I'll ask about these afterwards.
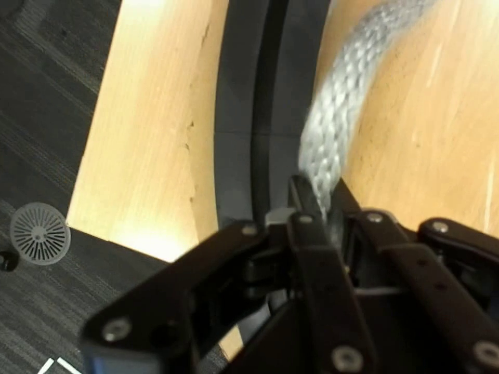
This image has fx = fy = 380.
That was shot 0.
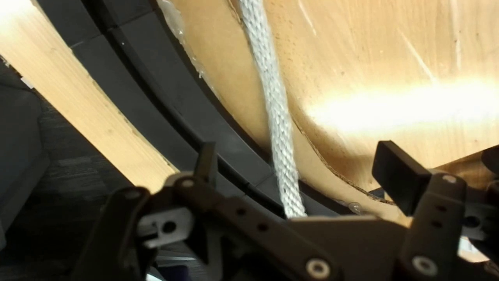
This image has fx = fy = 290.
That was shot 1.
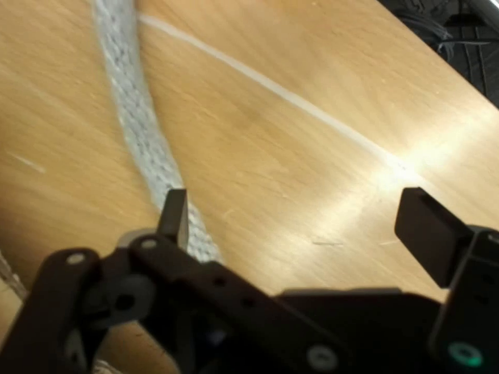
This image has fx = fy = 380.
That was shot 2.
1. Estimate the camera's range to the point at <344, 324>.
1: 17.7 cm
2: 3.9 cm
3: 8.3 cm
3
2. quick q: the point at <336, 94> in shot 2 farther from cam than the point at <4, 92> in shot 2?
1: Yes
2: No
1
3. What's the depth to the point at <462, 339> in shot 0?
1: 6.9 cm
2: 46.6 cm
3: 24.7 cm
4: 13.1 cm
1
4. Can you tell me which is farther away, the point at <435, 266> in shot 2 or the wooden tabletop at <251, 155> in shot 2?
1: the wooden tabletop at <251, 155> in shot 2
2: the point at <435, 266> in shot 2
1
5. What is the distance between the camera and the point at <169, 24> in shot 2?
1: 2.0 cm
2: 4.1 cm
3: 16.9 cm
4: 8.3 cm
3
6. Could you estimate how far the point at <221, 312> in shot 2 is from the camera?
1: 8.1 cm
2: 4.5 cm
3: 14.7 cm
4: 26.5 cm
1
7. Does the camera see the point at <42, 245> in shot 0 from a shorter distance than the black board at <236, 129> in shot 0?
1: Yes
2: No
2
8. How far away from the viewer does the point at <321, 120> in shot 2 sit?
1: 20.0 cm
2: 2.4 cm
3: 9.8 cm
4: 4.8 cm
1
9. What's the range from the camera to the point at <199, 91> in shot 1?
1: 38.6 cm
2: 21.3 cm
2
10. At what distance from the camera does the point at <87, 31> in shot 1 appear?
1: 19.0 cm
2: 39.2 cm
1
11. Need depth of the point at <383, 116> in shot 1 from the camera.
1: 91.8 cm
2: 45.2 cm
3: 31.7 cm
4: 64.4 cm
3
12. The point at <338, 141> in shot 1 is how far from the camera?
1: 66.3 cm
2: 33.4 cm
2
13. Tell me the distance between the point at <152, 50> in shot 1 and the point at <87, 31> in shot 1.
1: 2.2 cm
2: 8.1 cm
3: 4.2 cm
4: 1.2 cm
3
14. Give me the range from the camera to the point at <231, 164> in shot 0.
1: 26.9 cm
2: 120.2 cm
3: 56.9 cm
1
